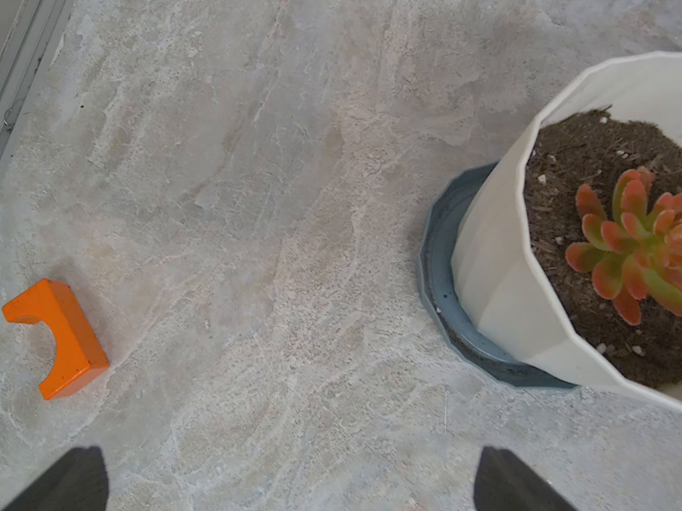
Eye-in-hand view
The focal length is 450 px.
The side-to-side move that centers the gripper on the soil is 0.151 meters to the right.
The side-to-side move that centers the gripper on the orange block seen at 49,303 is 0.144 meters to the left.
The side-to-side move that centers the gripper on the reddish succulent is 0.154 meters to the right.
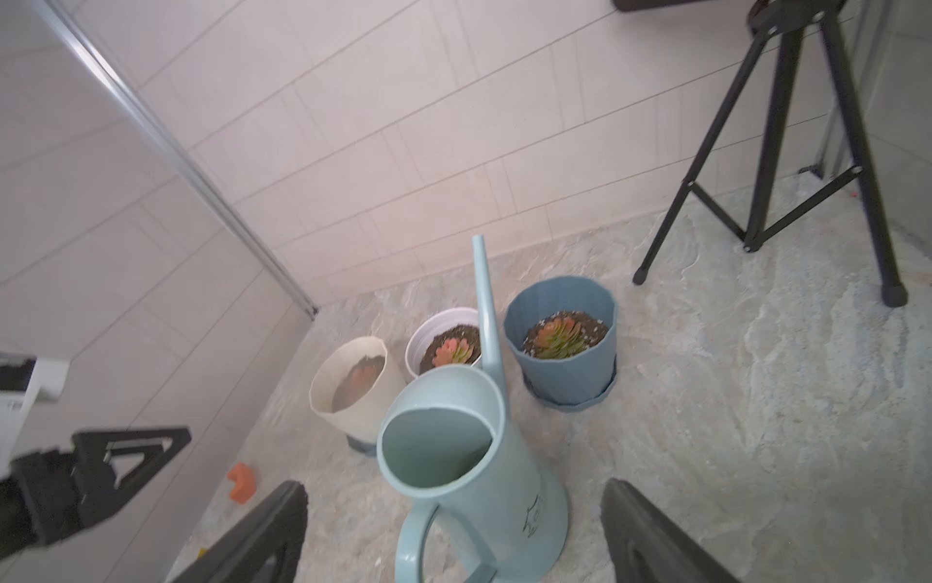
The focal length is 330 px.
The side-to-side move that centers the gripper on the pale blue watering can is 0.015 meters to the right.
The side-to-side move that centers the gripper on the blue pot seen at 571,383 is 0.147 meters to the right.
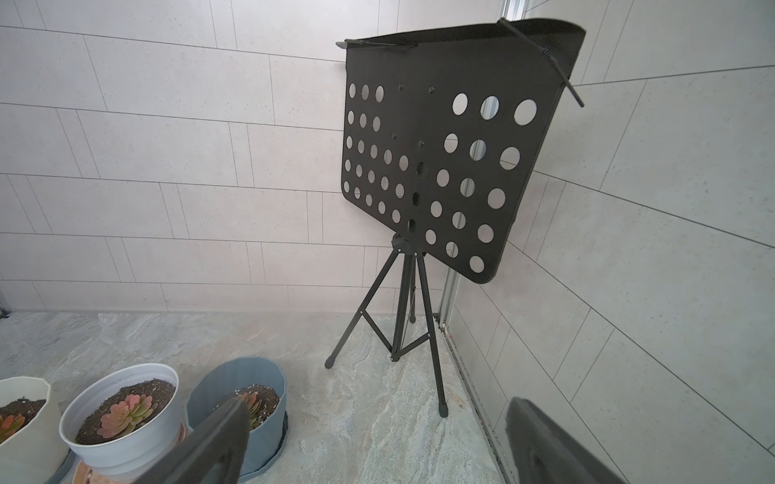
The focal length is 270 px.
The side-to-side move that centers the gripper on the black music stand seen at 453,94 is 0.096 meters to the right.
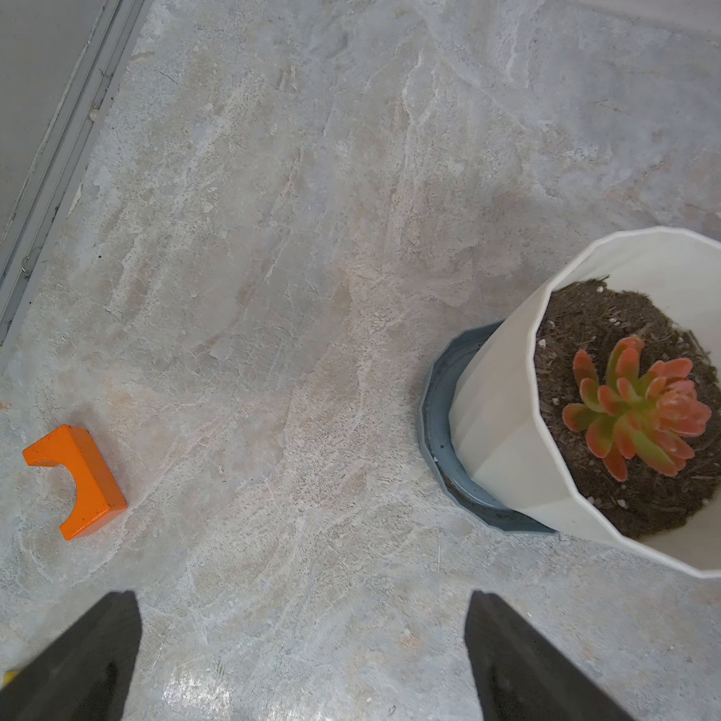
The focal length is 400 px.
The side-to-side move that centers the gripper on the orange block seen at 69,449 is 0.146 meters to the left.
